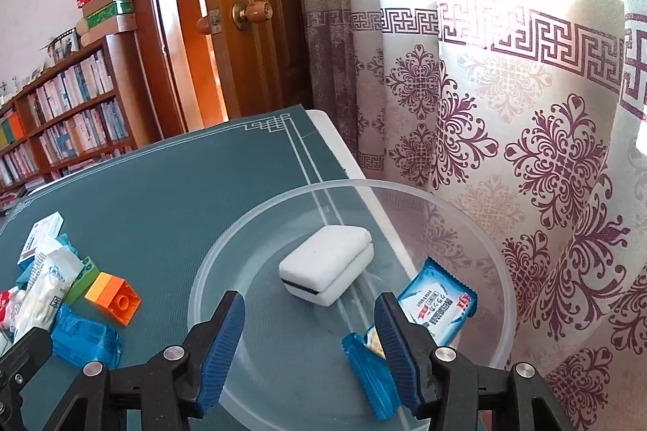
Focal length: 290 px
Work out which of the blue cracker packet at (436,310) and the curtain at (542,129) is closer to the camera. The blue cracker packet.
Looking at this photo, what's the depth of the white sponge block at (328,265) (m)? Roughly 0.19m.
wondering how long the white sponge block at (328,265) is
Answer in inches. Roughly 3in.
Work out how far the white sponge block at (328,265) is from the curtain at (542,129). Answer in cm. Roughly 24cm.
